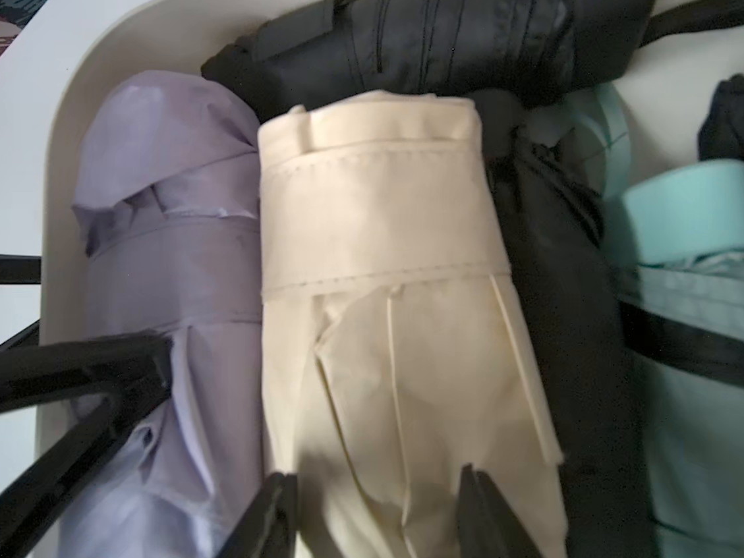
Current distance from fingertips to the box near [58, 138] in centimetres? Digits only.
16.5
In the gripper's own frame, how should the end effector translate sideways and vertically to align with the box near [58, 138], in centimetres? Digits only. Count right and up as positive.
-12.1, 4.5
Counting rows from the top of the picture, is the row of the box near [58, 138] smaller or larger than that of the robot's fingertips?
smaller
